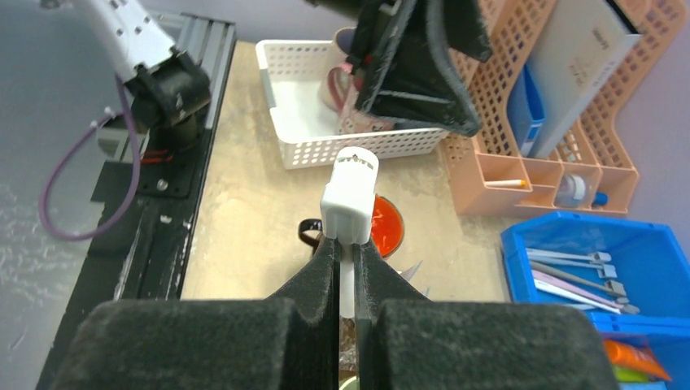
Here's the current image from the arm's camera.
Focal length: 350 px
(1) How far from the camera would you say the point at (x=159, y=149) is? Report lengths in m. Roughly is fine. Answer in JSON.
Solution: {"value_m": 0.50}
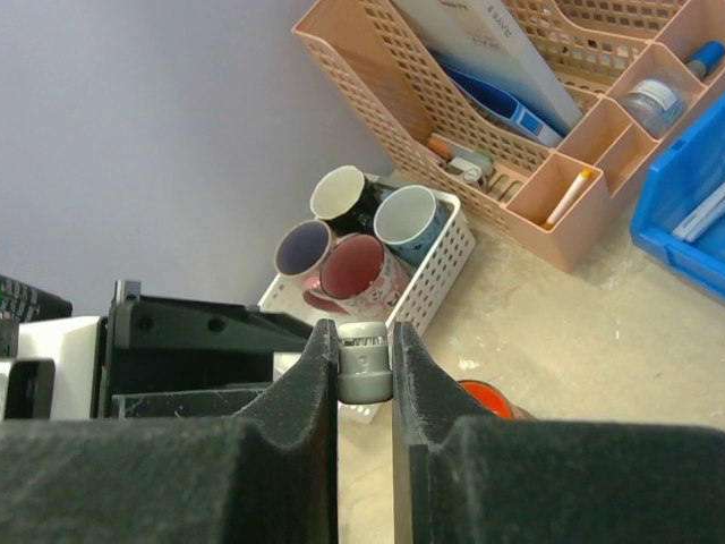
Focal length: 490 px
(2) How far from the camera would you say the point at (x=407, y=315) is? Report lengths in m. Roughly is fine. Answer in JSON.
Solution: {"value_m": 0.56}
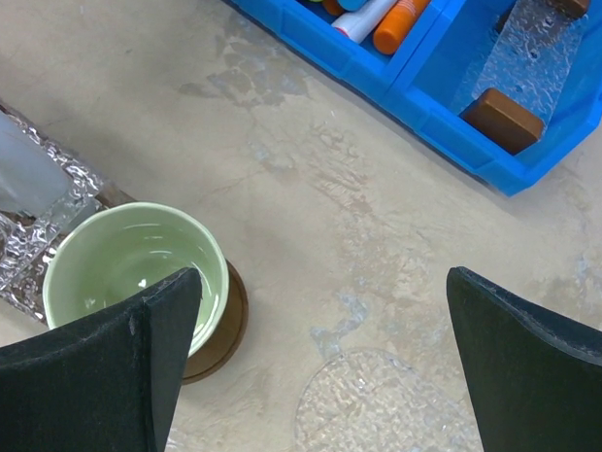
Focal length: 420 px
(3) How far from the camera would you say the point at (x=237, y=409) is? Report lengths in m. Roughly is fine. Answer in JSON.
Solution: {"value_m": 0.32}
